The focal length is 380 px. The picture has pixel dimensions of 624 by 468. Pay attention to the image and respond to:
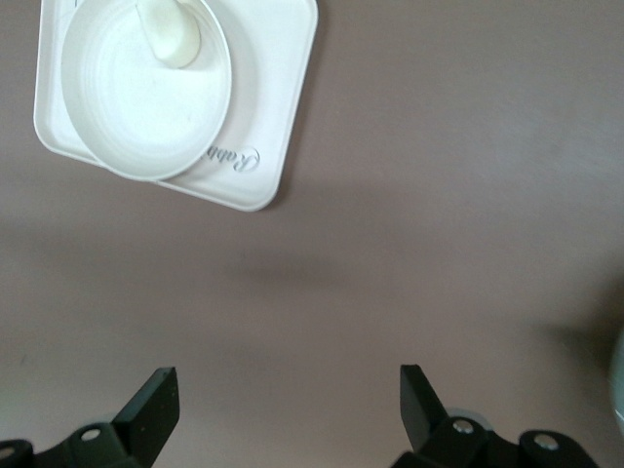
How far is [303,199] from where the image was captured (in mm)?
377

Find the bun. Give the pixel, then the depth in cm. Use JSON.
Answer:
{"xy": [172, 31], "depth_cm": 34.0}

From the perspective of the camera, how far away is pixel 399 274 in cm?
36.6

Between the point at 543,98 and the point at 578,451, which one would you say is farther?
the point at 543,98

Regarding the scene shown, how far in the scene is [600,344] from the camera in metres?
0.331

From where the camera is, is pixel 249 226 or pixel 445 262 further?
pixel 249 226

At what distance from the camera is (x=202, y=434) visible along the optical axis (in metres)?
0.453

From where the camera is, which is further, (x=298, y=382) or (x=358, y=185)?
(x=298, y=382)

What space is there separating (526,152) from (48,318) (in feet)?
1.903

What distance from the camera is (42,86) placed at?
0.423 meters

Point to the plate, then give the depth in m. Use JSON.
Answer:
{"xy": [137, 97], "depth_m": 0.397}

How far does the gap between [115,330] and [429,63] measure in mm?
454

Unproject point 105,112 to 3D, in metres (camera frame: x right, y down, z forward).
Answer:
(-0.225, -0.133, 0.404)

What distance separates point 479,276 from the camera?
1.140 ft

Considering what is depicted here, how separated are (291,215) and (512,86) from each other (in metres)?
0.228

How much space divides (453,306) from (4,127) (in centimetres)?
55.3

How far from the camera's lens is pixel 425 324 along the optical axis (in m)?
0.367

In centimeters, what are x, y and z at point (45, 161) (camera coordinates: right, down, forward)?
(-32.1, -8.9, 44.6)

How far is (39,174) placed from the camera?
0.451 metres

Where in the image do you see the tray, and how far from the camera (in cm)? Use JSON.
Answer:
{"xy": [278, 107], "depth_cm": 36.3}
